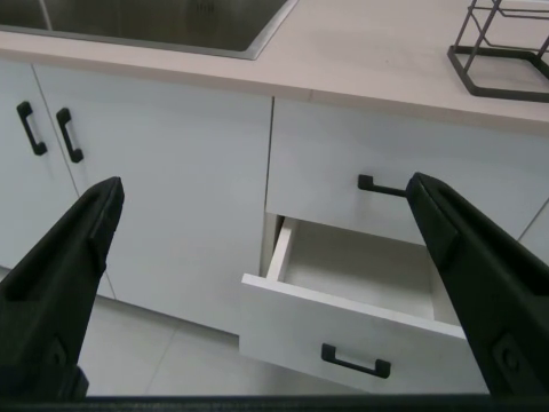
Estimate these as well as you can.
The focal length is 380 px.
(1) Judging from the image, how far is the spot at (157, 62) from the spot at (201, 17), in mm? Reply in plain English.
Solution: In the real scene, the spot at (157, 62) and the spot at (201, 17) are separated by 423mm, point to point.
(2) What's the range from the camera to the drawer at (357, 286), in mm? Reply in plain English. If it isn't there, say "null".
Solution: The drawer at (357, 286) lies at roughly 753mm from the camera.
